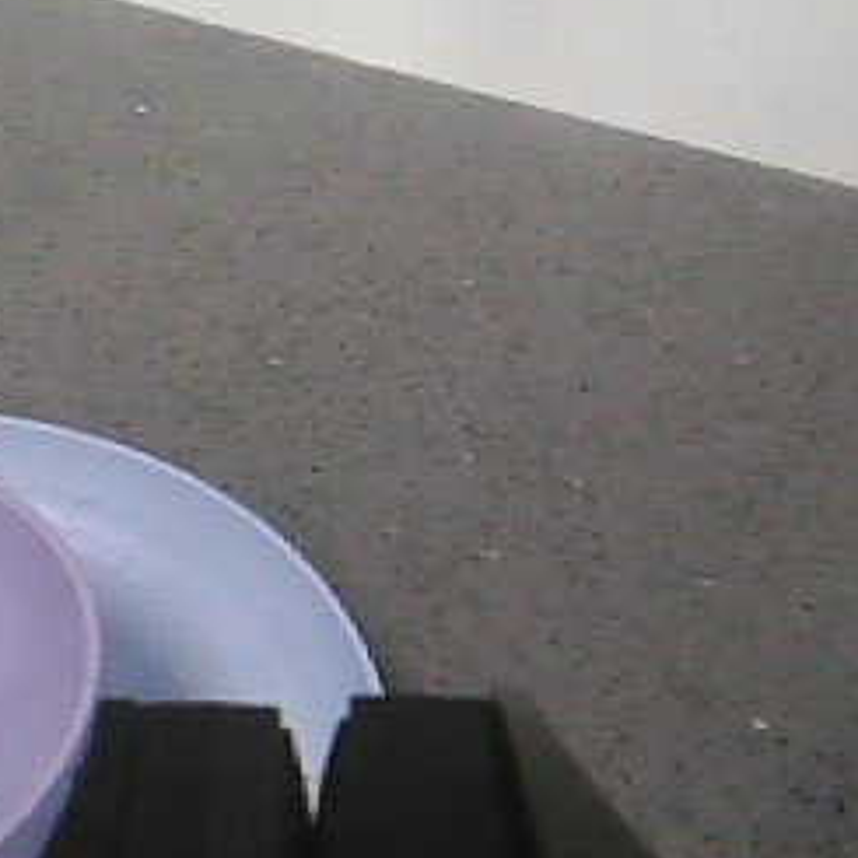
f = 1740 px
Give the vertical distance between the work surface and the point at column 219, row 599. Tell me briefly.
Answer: It's 1.6 centimetres up.
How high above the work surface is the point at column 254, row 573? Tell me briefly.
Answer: Its height is 2.3 centimetres.
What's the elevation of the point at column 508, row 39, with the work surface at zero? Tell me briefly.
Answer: It's 2.2 centimetres up.
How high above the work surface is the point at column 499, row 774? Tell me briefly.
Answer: It's 22.0 centimetres up.
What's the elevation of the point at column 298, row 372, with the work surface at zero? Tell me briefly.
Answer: Its height is 0.0 centimetres.
